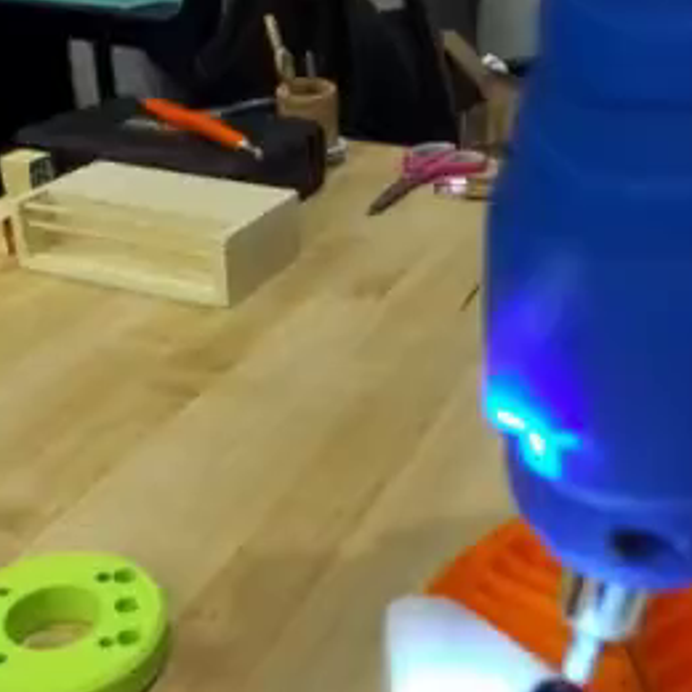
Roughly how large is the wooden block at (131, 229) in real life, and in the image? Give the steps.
Actual size ≈ 21.3 cm
Opposite edges: (18, 212), (297, 254)
Size in the image = sqrt((297 - 18)^2 + (254 - 212)^2) = 282 px
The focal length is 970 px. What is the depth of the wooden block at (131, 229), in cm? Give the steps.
Depth = focal length * actual size / size in the image = 970 * 21.3 / 282 = 73.3 cm
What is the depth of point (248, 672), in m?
0.39
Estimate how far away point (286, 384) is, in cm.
58.8
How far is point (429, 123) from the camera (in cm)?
159.3
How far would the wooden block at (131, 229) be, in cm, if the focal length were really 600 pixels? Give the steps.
Depth = focal length * actual size / size in the image = 600 * 21.3 / 282 = 45.3 cm
